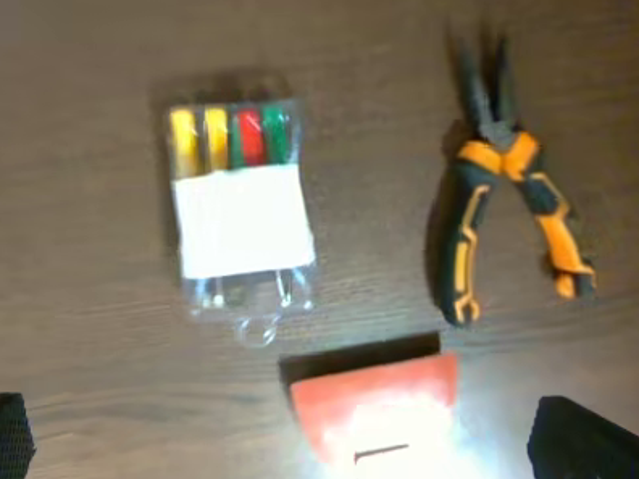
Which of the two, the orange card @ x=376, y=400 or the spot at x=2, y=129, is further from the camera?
the orange card @ x=376, y=400
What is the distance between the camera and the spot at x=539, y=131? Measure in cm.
31.4 cm
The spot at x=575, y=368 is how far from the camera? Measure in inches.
13.7 in
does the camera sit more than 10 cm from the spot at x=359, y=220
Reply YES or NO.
YES
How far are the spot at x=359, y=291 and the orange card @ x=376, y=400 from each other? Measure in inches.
2.5 in
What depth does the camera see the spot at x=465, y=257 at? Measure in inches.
11.6 in
